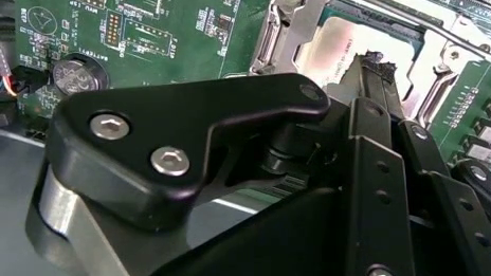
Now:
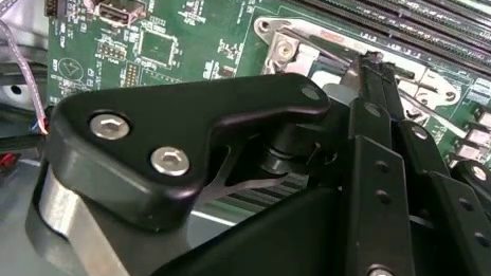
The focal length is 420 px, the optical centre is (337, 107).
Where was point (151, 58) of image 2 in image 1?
[136, 6]
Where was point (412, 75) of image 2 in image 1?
[440, 23]
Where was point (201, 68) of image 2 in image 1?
[194, 17]
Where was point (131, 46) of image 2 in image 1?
out of view
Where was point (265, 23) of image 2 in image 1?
out of view
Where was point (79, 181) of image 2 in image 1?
on the gripper
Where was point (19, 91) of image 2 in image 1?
out of view
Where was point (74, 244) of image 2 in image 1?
on the gripper
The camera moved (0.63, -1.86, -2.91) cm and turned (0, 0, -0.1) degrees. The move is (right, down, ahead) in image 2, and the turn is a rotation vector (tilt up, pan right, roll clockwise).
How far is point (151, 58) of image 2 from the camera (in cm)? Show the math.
In image 1: (136, 6)
Lens distortion: small
Corrected for the turn = (136, 6) rotated by (0, 0, 0.1) degrees = (136, 6)
Disparity in y = 6 - 58 = -52 px
Pixels from centre = 6 - 107 = -101 px
Depth = (focal length * move down - pixels from centre * move ahead) / disparity = (420 * (-1.86) - (-101) * (-2.91)) / (-52) = (-781.2 - 293.91) / (-52) = -1075.11 / (-52) = 20.7 cm
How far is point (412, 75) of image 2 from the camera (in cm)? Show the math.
In image 1: (440, 23)
Lens distortion: small
Corrected for the turn = (440, 23) rotated by (0, 0, 0.1) degrees = (440, 23)
Disparity in y = 23 - 75 = -52 px
Pixels from centre = 23 - 107 = -84 px
Depth = (focal length * move down - pixels from centre * move ahead) / disparity = (420 * (-1.86) - (-84) * (-2.91)) / (-52) = (-781.2 - 244.44) / (-52) = -1025.64 / (-52) = 19.7 cm
